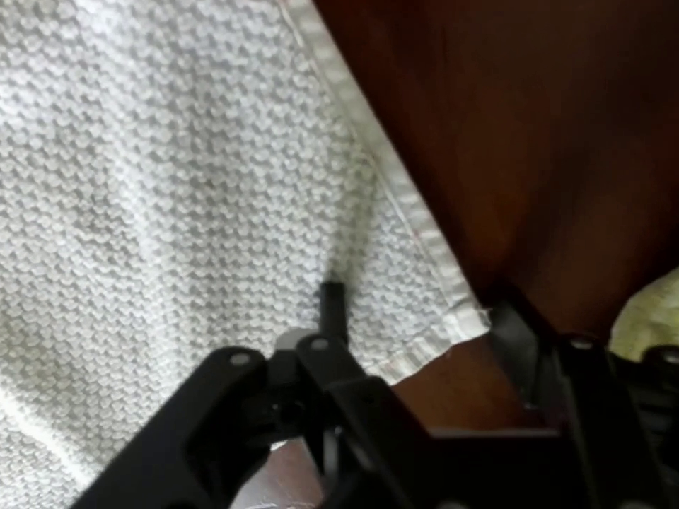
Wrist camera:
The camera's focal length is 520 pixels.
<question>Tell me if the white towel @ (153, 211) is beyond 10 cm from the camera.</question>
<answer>yes</answer>
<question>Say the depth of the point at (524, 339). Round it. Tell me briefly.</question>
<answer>14 cm, roughly.</answer>
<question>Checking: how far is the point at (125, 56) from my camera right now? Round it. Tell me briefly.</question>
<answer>Somewhere near 13 cm.</answer>
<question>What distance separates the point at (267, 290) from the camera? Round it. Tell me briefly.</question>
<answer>Depth: 16 cm.</answer>
